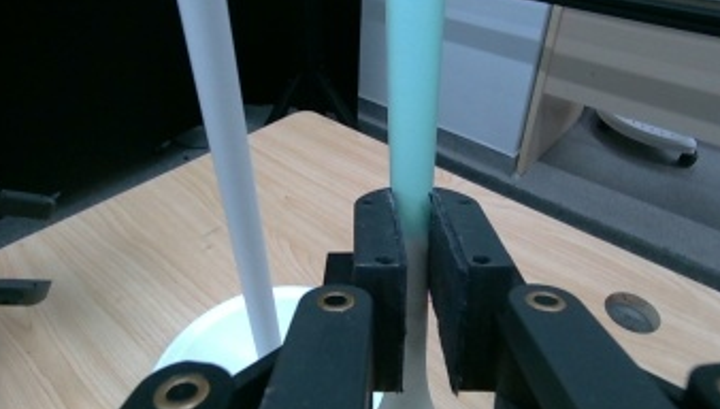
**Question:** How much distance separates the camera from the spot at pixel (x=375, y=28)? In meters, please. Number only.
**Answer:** 1.74

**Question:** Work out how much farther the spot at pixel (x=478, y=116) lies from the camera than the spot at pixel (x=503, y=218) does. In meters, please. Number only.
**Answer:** 1.10

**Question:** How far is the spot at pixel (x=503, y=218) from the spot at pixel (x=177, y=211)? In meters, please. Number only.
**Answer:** 0.39

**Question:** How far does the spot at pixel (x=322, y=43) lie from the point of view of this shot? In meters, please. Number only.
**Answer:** 1.50

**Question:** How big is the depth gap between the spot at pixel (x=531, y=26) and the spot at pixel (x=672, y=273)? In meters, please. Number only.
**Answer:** 0.90

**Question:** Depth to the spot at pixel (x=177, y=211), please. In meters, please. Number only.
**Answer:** 0.56

